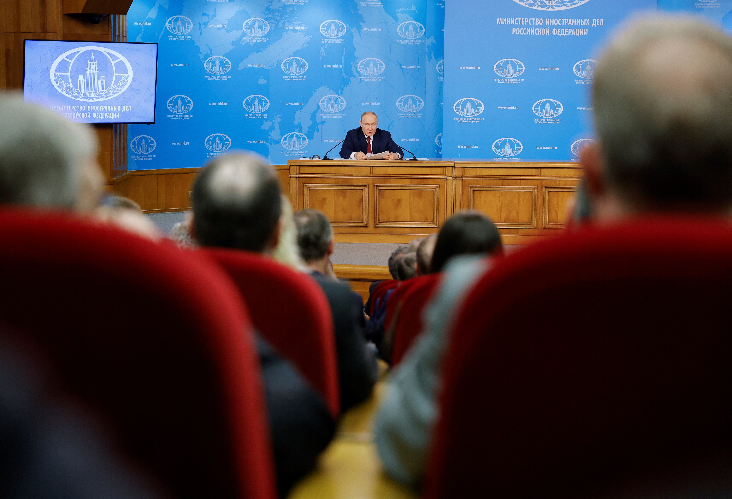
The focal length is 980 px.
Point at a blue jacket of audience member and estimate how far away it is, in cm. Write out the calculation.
Pixel: (422, 377)
Opposite edges: (389, 474), (462, 257)
Span in the image = sqrt((462 - 389)^2 + (474 - 257)^2) = 229 px
Actual span ≈ 64.1 cm
Distance = focal length * actual span / span in the image = 980 * 64.1 / 229 = 274.3 cm
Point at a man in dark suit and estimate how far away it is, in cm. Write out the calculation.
Pixel: (341, 309)
Opposite edges: (307, 210), (364, 399)
Span in the image = sqrt((364 - 307)^2 + (399 - 210)^2) = 197 px
Actual span ≈ 67.4 cm
Distance = focal length * actual span / span in the image = 980 * 67.4 / 197 = 335.3 cm
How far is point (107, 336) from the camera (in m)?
2.55
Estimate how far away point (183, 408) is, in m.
2.57
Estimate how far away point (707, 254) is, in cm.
247.4
